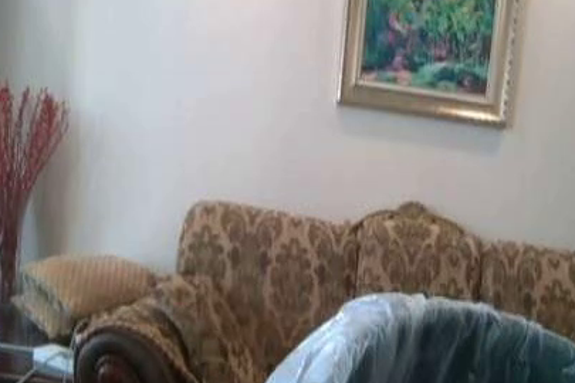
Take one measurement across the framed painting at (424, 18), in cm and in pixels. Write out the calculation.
Physical size ≈ 79.8 cm
Edges: (347, 12), (515, 27)
Apparent size = √((515 − 347)² + (27 − 12)²) = 169 px
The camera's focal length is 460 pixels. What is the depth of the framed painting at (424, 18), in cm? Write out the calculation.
Distance from the camera = focal length × physical size ÷ apparent size = 460 × 79.8 ÷ 169 = 217.2 cm
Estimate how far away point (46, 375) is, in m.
1.463
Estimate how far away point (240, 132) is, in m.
2.239
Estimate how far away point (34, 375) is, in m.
1.460
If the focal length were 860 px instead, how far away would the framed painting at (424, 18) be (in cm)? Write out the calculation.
Distance from the camera = focal length × physical size ÷ apparent size = 860 × 79.8 ÷ 169 = 406.1 cm
